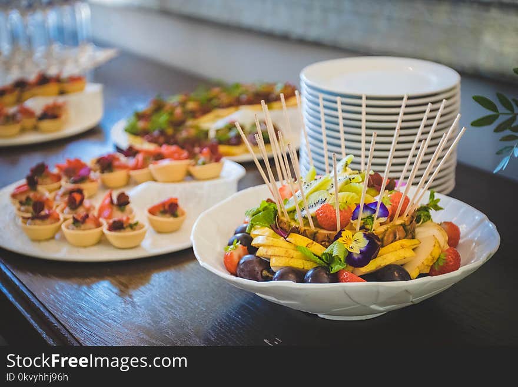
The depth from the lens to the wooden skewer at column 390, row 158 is 1006 millimetres.
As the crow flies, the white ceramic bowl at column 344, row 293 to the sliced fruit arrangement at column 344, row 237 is 71 millimetres.
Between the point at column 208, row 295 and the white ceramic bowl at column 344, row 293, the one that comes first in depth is the white ceramic bowl at column 344, row 293.
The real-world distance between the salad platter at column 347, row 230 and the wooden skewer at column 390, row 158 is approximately 96 millimetres.
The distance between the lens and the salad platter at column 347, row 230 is 1053 millimetres.
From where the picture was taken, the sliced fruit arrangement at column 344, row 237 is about 1045 millimetres away.
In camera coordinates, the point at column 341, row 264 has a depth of 1029 millimetres.
